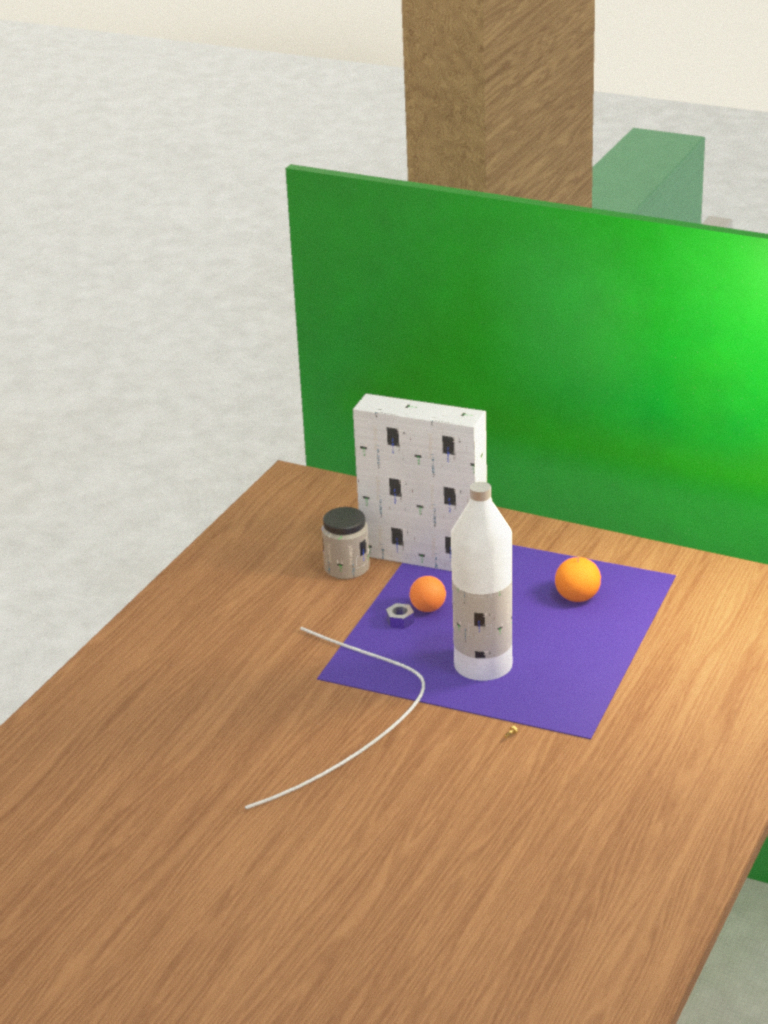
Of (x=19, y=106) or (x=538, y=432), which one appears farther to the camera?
(x=19, y=106)

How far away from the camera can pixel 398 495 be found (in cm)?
315.8

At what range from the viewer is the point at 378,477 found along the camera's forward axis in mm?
3154

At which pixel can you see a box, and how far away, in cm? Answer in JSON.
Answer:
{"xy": [416, 475], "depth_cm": 312.5}

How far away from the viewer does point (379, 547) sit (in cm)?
322.5

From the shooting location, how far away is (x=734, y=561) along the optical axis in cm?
319.2

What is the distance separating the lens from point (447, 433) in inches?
120.59

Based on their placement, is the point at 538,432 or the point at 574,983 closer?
the point at 574,983

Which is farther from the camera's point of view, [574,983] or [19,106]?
[19,106]

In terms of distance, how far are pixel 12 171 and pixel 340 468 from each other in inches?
146.27

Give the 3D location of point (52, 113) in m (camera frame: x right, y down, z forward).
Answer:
(-1.260, -1.515, 7.459)

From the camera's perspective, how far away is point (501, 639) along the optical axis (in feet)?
9.54

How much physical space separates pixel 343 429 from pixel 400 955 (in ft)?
4.40

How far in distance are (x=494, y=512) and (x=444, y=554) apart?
0.37m

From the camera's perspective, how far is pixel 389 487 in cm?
315.6

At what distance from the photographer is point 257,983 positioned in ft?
7.95

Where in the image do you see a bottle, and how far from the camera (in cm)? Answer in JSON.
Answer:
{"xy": [482, 588], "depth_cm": 285.2}

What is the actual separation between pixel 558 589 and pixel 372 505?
336 millimetres

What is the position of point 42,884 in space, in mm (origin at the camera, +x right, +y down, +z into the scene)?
(-451, 492, 2593)
